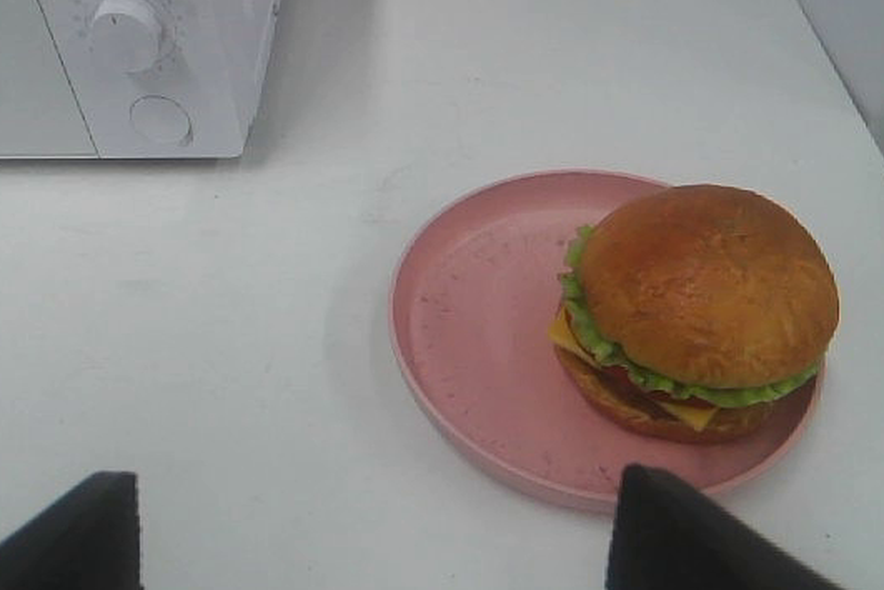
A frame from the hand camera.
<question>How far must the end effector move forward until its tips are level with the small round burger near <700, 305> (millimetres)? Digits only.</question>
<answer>206</answer>
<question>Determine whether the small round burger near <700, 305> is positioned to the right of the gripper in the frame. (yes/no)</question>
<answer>Yes.</answer>
